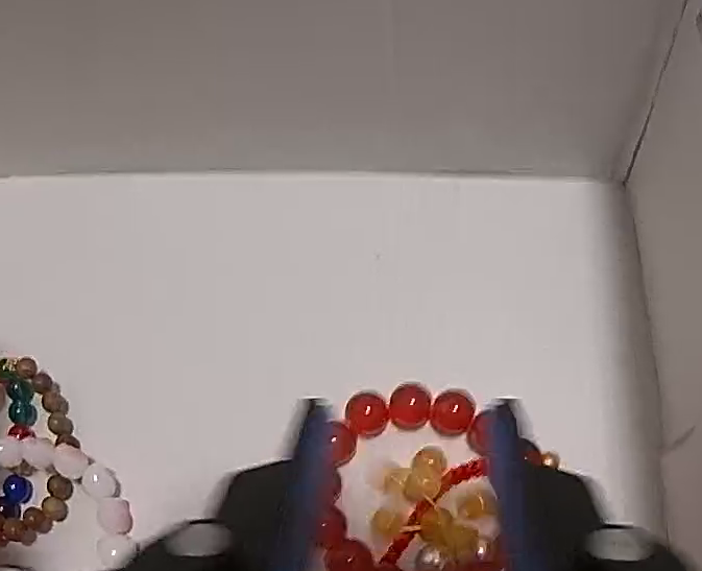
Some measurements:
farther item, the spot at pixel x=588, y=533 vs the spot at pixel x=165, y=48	the spot at pixel x=165, y=48
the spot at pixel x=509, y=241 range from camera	9 inches
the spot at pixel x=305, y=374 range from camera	8 inches
